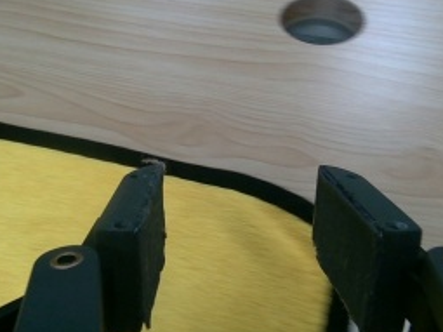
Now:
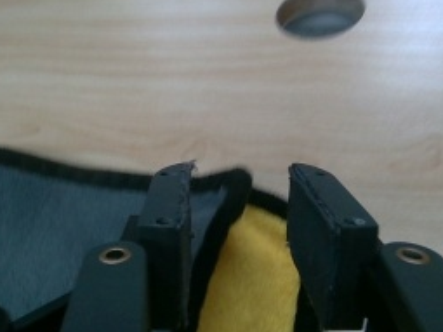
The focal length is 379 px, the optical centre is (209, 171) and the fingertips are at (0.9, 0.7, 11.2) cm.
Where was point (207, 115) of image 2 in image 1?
[207, 102]
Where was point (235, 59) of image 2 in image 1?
[236, 51]
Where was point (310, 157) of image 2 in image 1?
[310, 155]
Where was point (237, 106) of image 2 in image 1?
[237, 97]
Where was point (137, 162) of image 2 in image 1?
[132, 139]
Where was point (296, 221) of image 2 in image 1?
[325, 223]
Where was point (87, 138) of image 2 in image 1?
[75, 109]
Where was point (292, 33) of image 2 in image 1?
[293, 36]
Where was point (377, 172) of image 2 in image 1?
[373, 176]
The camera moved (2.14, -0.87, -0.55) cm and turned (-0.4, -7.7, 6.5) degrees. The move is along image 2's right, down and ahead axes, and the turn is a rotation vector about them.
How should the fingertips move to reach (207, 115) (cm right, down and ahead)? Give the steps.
In image 1: (207, 102)
Lens distortion: small
Corrected for the turn = (207, 102) rotated by (0.4, 7.7, -6.5) degrees = (250, 97)
Parallax in x = 250 - 207 = 43 px
Pixels from centre = 250 - 209 = 41 px
Depth = (focal length × move right - pixels from centre × move ahead) / parallax = (379 × 2.14 - 41 × (-0.55)) / 43 = (811.06 - (-22.55)) / 43 = 833.61 / 43 = 19.4 cm
Right of the camera = (x - centre x) × depth / focal length = (207 - 209) × 19.4 / 379 = -0.1 cm
Down from the camera = (y - centre y) × depth / focal length = (115 - 171) × 19.4 / 379 = -2.9 cm
From the fingertips = (right, down, depth) - fingertips = (-0.1, -2.9, 19.4) - (0.9, 0.7, 11.2) = (-1.0, -3.6, 8.2) cm
Between the fingers? no
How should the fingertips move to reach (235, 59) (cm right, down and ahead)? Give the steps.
In image 1: (236, 51)
Lens distortion: small
Corrected for the turn = (236, 51) rotated by (0.4, 7.7, -6.5) degrees = (274, 41)
Parallax in x = 274 - 235 = 39 px
Pixels from centre = 274 - 209 = 65 px
Depth = (focal length × move right - pixels from centre × move ahead) / parallax = (379 × 2.14 - 65 × (-0.55)) / 39 = (811.06 - (-35.75)) / 39 = 846.81 / 39 = 21.7 cm
Right of the camera = (x - centre x) × depth / focal length = (235 - 209) × 21.7 / 379 = 1.5 cm
Down from the camera = (y - centre y) × depth / focal length = (59 - 171) × 21.7 / 379 = -6.4 cm
From the fingertips = (right, down, depth) - fingertips = (1.5, -6.4, 21.7) - (0.9, 0.7, 11.2) = (0.6, -7.1, 10.5) cm
Between the fingers? no
